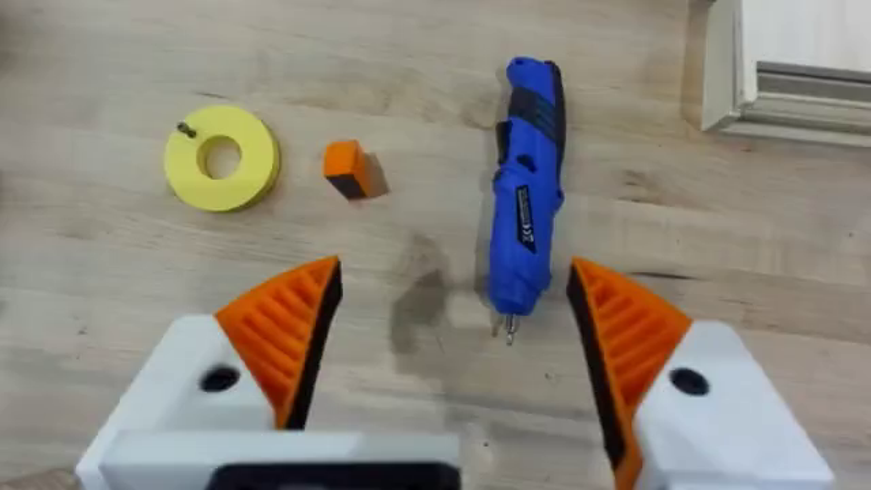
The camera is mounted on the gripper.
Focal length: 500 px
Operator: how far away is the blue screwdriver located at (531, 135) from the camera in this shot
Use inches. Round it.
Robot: 15
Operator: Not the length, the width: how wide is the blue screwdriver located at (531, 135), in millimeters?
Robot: 52
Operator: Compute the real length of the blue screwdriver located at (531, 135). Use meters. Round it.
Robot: 0.20
